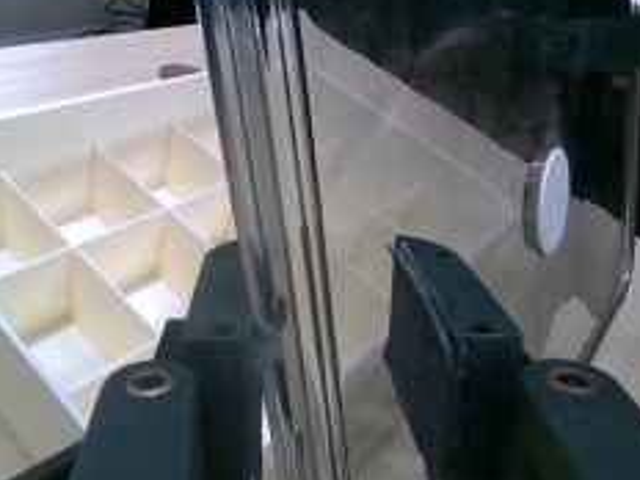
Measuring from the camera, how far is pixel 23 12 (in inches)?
69.70

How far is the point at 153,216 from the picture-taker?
11.61 inches

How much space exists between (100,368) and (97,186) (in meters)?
0.111

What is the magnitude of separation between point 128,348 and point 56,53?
0.316 m

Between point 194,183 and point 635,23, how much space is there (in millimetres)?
244

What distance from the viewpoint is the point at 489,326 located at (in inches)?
3.08

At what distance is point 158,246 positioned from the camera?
31.5cm

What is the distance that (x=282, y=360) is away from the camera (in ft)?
0.268

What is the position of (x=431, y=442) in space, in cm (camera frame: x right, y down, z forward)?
(1.5, 2.8, 8.3)

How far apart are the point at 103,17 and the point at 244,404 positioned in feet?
6.935

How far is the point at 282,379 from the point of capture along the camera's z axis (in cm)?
8.3

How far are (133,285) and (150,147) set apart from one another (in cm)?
9.2

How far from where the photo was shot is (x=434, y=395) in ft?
0.269

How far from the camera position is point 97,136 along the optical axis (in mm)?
321

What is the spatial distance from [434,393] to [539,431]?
0.018 meters

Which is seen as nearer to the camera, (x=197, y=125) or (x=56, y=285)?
(x=56, y=285)

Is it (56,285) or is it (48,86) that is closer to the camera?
(56,285)

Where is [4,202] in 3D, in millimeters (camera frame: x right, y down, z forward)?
(-158, -19, 286)

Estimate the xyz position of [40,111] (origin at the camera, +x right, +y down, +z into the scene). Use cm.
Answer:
(-13.7, -6.3, 28.1)

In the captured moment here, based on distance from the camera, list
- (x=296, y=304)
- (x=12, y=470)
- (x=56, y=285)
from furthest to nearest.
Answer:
1. (x=56, y=285)
2. (x=12, y=470)
3. (x=296, y=304)

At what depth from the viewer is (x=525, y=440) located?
2.78 inches

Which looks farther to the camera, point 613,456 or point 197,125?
point 197,125

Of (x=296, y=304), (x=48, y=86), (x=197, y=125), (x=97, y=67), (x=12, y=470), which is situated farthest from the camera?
(x=97, y=67)
